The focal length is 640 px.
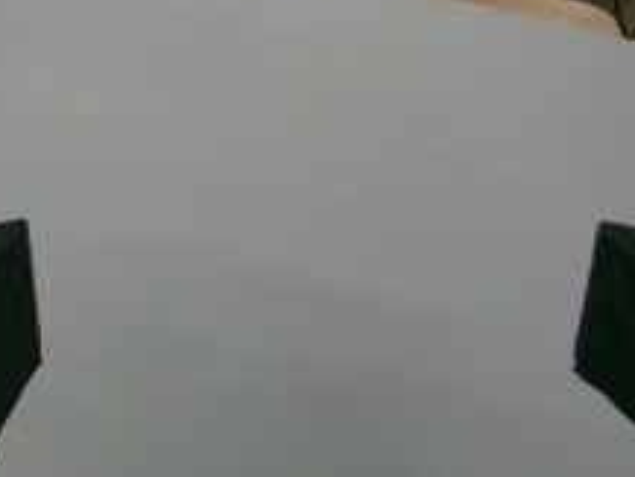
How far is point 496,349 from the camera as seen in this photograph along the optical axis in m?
0.220

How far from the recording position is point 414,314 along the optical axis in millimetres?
223

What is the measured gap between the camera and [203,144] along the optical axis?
26.5 cm

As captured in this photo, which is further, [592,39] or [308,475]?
[592,39]

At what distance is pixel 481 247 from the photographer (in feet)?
0.833

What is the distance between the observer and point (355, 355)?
0.207 meters

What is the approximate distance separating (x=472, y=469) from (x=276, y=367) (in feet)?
0.205

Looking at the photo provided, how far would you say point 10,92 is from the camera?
0.266m

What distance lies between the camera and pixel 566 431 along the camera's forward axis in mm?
203

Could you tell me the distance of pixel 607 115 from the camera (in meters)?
0.345

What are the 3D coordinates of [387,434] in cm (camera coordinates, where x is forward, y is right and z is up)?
(19.0, 2.0, -5.6)

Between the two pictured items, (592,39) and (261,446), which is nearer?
(261,446)

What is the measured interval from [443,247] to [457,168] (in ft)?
0.175

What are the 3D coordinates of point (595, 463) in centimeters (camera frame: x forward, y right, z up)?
(19.7, 8.0, -6.5)

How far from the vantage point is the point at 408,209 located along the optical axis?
0.262m

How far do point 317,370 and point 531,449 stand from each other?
0.216 feet

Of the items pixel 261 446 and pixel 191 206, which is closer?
pixel 261 446

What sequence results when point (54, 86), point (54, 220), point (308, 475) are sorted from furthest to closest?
point (54, 86), point (54, 220), point (308, 475)

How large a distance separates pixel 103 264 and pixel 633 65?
0.335 meters

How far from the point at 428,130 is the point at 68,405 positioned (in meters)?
0.204

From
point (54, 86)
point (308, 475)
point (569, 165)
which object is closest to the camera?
point (308, 475)

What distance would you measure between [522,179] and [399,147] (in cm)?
5.5

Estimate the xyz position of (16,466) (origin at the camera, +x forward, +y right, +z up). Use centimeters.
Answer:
(15.9, -7.8, -5.9)
